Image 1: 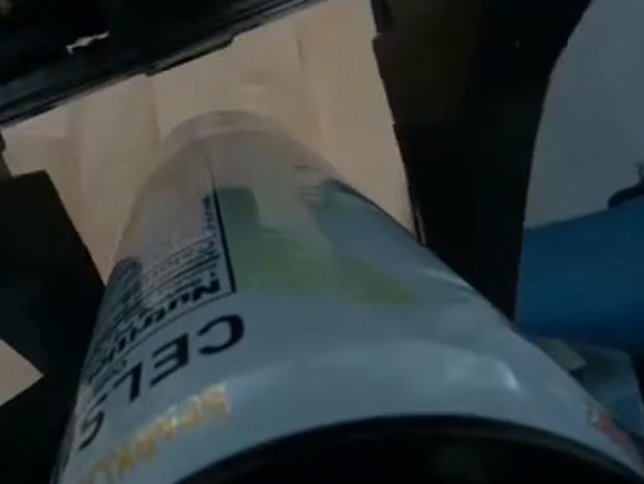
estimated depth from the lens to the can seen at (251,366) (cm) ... 5.8
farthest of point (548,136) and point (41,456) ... point (548,136)
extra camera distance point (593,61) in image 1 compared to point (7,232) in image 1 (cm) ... 173.6
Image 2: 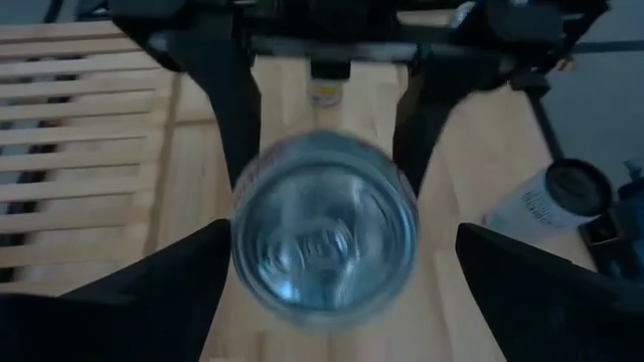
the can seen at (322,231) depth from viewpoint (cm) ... 9.6
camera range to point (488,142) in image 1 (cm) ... 11.8
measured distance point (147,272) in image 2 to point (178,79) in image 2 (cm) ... 51.0
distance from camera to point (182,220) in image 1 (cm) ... 9.9
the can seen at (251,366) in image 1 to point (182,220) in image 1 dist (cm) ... 4.6
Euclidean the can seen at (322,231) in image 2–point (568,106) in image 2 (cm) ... 189.9
